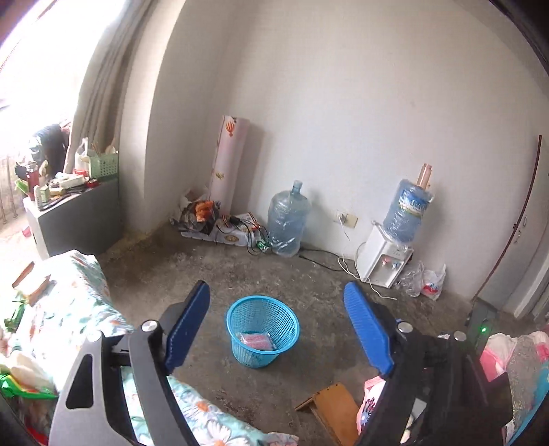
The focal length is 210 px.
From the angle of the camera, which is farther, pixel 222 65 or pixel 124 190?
pixel 222 65

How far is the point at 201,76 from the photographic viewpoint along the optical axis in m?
1.106

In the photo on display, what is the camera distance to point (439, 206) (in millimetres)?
1242

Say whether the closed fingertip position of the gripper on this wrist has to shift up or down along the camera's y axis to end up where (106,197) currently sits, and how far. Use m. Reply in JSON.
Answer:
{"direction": "up", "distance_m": 0.219}

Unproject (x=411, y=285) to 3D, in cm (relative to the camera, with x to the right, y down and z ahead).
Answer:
(105.2, 42.0, 134.4)

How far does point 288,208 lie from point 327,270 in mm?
520

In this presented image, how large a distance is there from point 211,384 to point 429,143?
73.05 inches

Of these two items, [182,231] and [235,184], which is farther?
[235,184]

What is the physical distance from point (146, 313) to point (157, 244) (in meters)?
0.533

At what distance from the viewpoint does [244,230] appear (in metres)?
1.407

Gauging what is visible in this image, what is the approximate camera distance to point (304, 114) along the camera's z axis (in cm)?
128.0

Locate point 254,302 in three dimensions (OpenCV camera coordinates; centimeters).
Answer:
(-7.6, 27.4, 78.1)

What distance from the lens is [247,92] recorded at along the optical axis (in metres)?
1.282

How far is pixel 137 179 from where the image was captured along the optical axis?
104.8 cm

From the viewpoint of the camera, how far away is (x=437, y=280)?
4.210ft

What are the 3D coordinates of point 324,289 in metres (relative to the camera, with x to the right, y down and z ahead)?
(0.304, 0.359, 1.244)

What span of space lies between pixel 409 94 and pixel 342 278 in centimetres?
140.7

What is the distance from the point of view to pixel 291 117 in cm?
130.7

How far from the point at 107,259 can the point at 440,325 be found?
224.5 cm

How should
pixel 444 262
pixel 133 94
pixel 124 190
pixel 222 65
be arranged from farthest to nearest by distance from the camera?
pixel 444 262 → pixel 222 65 → pixel 124 190 → pixel 133 94

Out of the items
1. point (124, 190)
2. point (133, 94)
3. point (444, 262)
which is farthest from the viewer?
point (444, 262)

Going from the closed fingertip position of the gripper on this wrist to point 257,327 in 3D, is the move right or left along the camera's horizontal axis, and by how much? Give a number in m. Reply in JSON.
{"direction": "left", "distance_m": 0.071}

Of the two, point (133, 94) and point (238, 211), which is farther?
point (238, 211)

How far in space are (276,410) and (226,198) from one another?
1281 mm

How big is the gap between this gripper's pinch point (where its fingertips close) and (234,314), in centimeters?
67.4

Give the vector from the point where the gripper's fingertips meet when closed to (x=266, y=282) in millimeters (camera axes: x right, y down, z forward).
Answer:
(-46, 257, 1052)

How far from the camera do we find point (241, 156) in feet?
4.837
